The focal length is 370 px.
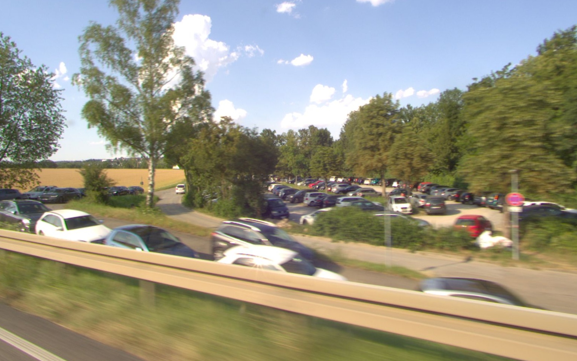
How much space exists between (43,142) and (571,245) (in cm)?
4365

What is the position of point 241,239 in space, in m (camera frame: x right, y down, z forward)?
(-1.83, 2.24, 14.44)

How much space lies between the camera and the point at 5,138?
112 feet

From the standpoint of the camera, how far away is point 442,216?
32617mm

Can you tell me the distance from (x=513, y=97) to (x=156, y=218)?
21.3 m

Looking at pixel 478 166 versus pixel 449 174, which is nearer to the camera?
pixel 478 166

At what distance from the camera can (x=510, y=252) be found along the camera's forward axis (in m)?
17.7

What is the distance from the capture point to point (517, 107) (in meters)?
17.5

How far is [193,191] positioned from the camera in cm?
4319

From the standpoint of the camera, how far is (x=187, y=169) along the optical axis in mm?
49725

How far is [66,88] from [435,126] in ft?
176

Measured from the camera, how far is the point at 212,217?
35.6 m

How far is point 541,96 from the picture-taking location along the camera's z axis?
17.6 meters

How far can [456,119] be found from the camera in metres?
58.5

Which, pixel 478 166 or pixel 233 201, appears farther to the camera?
pixel 233 201

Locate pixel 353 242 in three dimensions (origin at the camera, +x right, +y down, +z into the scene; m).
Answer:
(3.94, 3.60, 22.04)

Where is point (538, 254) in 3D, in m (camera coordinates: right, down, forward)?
(12.53, 3.54, 18.12)

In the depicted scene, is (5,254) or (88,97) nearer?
(5,254)

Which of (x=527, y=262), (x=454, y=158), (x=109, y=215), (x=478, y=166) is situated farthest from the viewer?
(x=454, y=158)

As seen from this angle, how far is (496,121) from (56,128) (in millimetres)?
41675

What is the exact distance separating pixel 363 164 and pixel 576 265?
26.9 metres

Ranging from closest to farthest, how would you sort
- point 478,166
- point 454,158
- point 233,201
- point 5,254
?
1. point 5,254
2. point 478,166
3. point 233,201
4. point 454,158

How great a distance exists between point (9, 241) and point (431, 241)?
714 inches
